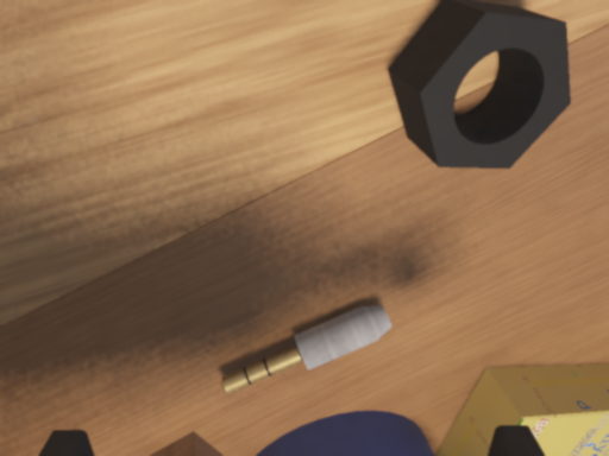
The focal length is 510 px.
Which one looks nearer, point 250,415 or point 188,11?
point 188,11

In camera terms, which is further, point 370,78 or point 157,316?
point 157,316

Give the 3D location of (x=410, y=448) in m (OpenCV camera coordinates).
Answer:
(0.044, 0.092, 0.212)

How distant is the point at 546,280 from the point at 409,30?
0.401ft

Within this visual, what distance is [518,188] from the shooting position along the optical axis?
0.172 m

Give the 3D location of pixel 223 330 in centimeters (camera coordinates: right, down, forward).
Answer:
(-2.8, 3.5, 17.3)

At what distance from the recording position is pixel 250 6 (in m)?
0.120

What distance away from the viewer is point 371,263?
0.569ft

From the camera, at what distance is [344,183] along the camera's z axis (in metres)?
0.153

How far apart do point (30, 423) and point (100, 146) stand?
0.107 metres

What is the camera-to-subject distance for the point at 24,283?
145 millimetres

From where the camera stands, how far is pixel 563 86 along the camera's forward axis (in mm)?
129

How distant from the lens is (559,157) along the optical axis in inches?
6.66

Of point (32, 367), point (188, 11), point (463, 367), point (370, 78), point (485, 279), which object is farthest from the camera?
point (463, 367)

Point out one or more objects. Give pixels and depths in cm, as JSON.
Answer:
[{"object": "nut", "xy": [510, 96], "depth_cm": 14.0}, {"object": "plug", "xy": [316, 346], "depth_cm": 17.3}]

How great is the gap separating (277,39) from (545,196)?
110mm

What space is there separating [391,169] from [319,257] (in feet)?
0.121

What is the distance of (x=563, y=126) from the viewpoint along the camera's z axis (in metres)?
0.162
